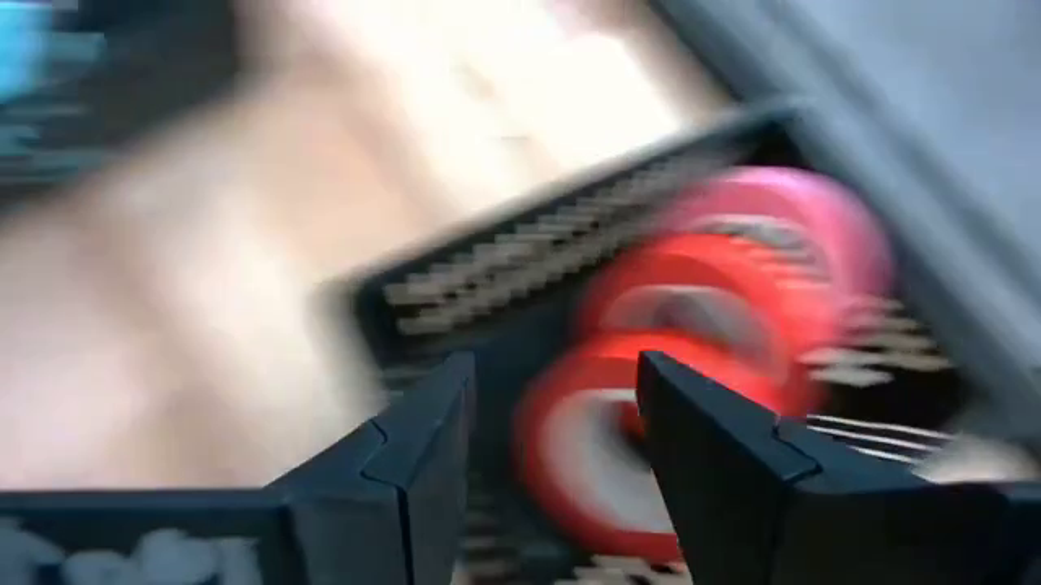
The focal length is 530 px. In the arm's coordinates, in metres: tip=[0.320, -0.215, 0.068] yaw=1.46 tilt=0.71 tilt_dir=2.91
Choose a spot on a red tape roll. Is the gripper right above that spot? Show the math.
Red tape roll: at (588, 478)
Spot straight below the gripper: (539, 407)
Offset right in the picture ≈ 0.014 m
Offset up in the picture ≈ -0.020 m
Picture right, in the arm's axes = (cos(yaw), sin(yaw)) = (cos(1.46), sin(1.46)) = (0.111, 0.994)
Picture up, in the arm's axes = (-sin(yaw), cos(yaw)) = (-0.994, 0.111)
Move = offset right * picture right + offset up * picture up = 0.014 * (0.111, 0.994) + (-0.020) * (-0.994, 0.111) = (0.021, 0.012) m
New position = tip + move = (0.320, -0.215) + (0.021, 0.012) = (0.341, -0.203) m
Length of the move = sqrt(0.021^2 + 0.012^2) = 0.024 m
Lined up (within 0.02 m)? 0.024 >= 0.02, so no
